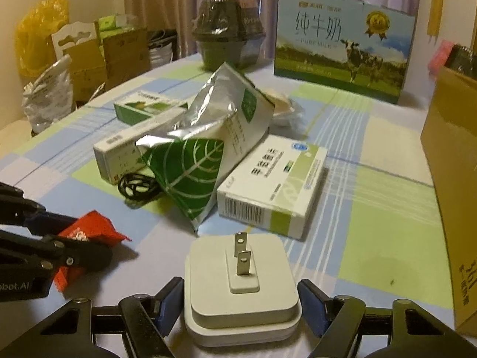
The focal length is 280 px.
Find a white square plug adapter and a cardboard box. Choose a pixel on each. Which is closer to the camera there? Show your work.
White square plug adapter: pixel (241, 291), depth ≈ 12.1 cm
Cardboard box: pixel (351, 45), depth ≈ 42.7 cm
Comparison: 12.1 < 42.7
Answer: white square plug adapter
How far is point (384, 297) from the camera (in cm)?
17.1
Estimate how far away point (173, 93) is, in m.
0.455
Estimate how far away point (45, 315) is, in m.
0.149
